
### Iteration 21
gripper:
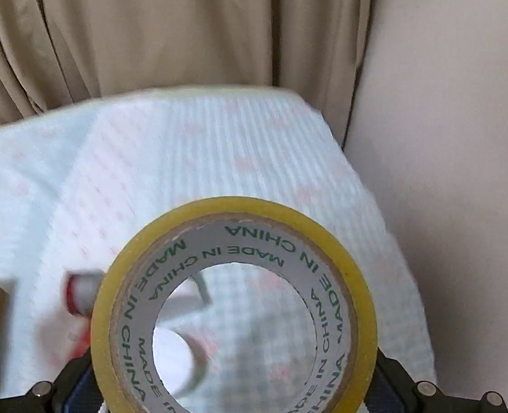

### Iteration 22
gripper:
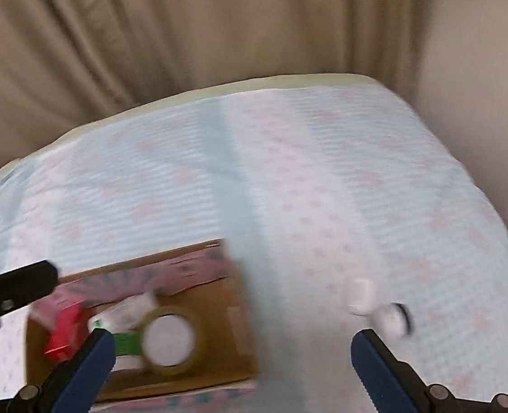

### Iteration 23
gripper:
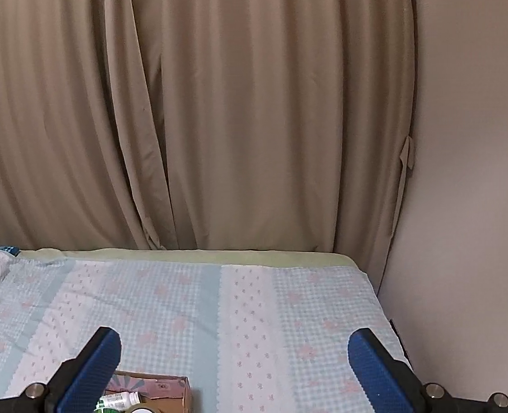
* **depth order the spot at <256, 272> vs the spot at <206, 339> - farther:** spot at <256, 272>
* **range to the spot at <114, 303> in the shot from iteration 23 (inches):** 30.3
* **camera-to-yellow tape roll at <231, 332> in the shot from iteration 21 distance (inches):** 10.7
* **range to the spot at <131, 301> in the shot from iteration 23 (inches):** 30.9
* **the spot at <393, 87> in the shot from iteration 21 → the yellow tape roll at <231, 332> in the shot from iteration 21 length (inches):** 26.4
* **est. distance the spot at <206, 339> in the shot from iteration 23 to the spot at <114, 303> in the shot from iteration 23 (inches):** 13.4
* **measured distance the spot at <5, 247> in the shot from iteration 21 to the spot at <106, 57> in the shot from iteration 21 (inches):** 22.0
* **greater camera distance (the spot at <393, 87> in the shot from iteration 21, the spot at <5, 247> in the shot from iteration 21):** spot at <393, 87> in the shot from iteration 21
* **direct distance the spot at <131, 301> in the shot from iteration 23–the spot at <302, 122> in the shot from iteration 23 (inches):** 32.5
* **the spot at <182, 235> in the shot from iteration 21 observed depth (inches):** 3.6
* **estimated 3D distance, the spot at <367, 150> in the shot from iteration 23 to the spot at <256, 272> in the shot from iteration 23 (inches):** 23.3
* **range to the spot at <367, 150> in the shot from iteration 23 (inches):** 37.6
